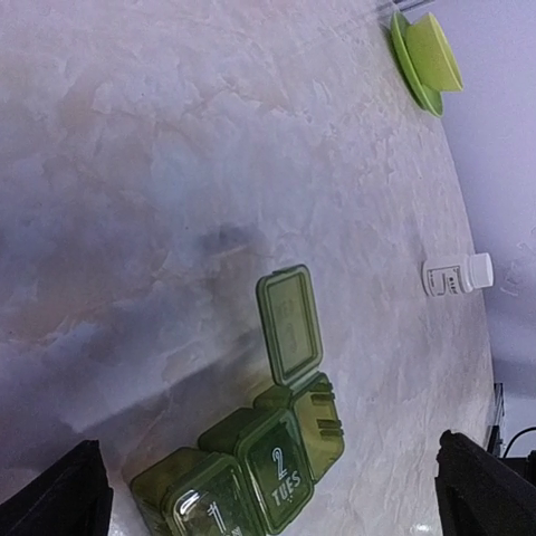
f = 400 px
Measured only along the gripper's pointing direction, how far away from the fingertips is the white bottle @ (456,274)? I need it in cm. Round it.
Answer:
21cm.
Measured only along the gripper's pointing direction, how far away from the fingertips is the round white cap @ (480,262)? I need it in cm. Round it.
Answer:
20cm.
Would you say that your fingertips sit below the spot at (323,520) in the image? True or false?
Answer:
False.
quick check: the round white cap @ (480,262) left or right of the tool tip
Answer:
Should be right.
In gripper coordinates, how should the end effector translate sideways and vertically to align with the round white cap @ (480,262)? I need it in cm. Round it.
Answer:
It's 18cm to the right and 4cm down.
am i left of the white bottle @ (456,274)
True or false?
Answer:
True.
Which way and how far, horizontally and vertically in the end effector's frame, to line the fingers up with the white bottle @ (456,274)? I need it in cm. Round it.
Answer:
Go 16cm to the right and 5cm down.
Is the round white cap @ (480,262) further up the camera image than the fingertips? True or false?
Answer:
True.
